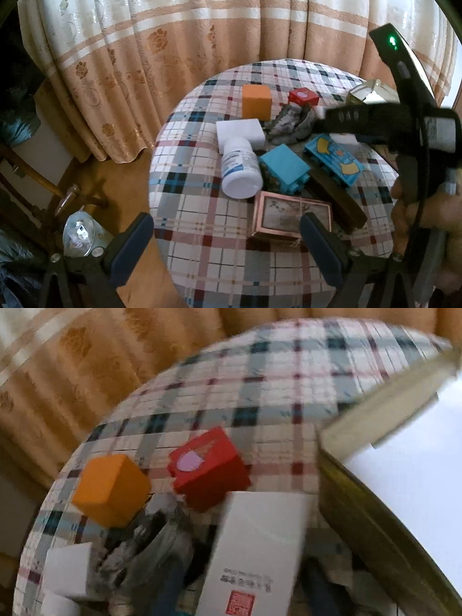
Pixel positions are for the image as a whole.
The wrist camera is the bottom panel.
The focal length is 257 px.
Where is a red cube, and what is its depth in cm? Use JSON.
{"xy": [209, 469], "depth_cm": 14.0}
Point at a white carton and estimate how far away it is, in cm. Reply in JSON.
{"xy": [255, 575], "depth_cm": 11.0}
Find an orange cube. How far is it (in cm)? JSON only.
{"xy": [111, 489], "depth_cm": 14.6}
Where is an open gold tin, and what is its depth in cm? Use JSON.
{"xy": [359, 508], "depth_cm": 9.4}
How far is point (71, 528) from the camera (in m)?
0.182
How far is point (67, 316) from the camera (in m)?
0.326
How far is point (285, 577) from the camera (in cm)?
10.5
